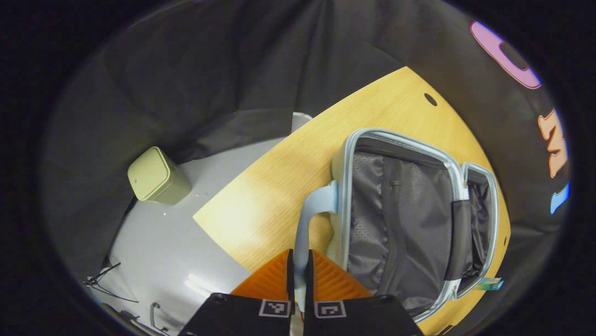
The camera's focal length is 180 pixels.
point (233,170) camera range = 0.861 m
nearer the camera, point (280,135) or point (213,254) = point (213,254)
point (235,83) distance from point (428,173) = 0.649 m
d(point (213,254), point (344,280)) = 0.833 m
